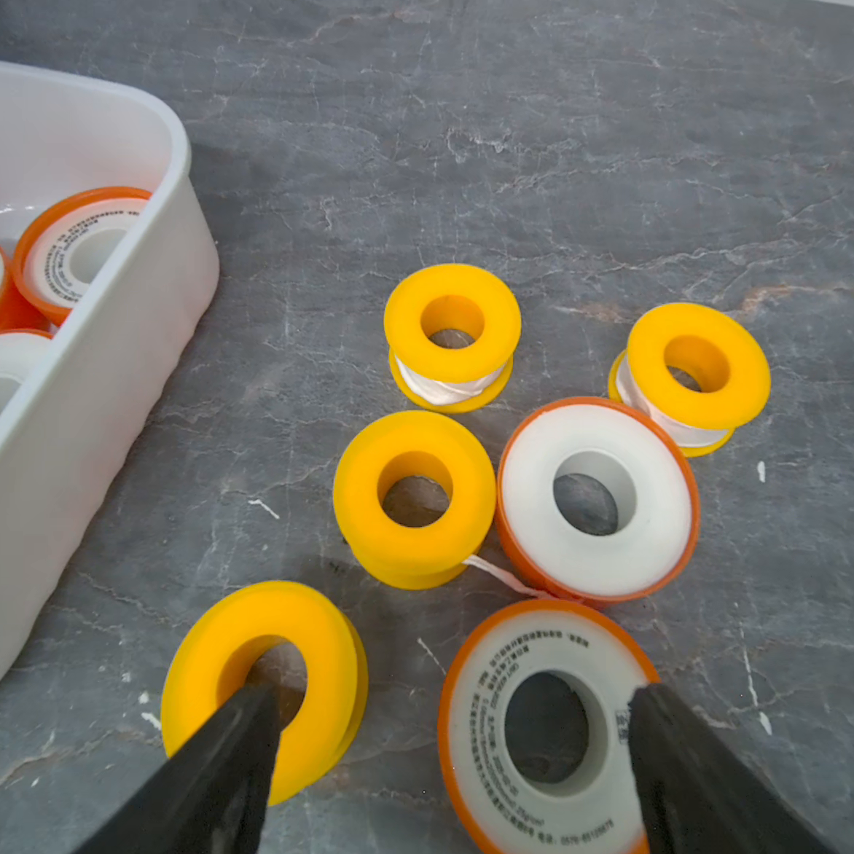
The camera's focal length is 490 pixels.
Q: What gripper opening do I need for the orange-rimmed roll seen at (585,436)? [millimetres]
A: 73 mm
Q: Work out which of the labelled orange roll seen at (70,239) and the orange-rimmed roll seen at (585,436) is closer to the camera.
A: the orange-rimmed roll
